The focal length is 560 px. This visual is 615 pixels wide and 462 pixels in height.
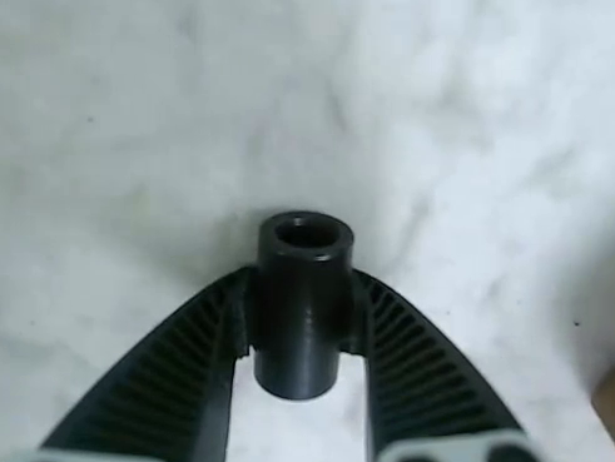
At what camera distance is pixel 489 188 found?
134mm

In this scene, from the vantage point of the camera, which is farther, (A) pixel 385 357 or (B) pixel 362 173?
(B) pixel 362 173

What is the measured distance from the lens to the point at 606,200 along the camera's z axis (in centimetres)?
13.5

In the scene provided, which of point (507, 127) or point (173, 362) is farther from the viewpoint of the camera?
point (507, 127)

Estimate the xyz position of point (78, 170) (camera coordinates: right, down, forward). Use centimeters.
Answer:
(-5.3, -1.4, 13.2)

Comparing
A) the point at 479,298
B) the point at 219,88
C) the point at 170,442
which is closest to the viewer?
the point at 170,442

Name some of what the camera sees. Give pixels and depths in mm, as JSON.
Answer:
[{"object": "sleeve", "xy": [304, 254], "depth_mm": 118}]

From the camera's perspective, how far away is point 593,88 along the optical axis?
0.123m

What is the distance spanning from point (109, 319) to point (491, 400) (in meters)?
0.102

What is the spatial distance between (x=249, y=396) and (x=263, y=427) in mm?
13

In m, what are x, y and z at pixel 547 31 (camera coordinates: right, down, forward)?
(0.051, -0.042, 0.118)

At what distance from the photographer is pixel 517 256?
0.143 meters

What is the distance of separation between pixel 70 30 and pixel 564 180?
11.5 centimetres

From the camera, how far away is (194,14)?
116mm

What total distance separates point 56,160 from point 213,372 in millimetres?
65

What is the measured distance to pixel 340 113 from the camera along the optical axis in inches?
4.97

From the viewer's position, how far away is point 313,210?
0.453ft

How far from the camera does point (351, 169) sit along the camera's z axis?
133 millimetres
